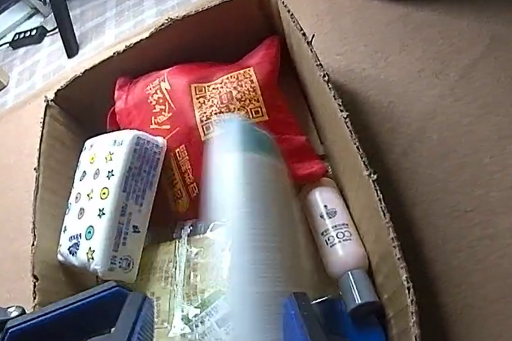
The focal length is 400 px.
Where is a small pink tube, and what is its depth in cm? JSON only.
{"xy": [334, 231], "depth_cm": 17.3}
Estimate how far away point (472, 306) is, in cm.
16.8
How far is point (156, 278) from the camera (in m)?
0.201
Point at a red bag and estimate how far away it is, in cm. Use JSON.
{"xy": [227, 115], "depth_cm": 20.5}
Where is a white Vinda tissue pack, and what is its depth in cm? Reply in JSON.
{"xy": [114, 204], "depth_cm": 19.4}
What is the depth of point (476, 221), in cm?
18.3
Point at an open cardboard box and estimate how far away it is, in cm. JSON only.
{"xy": [390, 244], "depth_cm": 14.0}
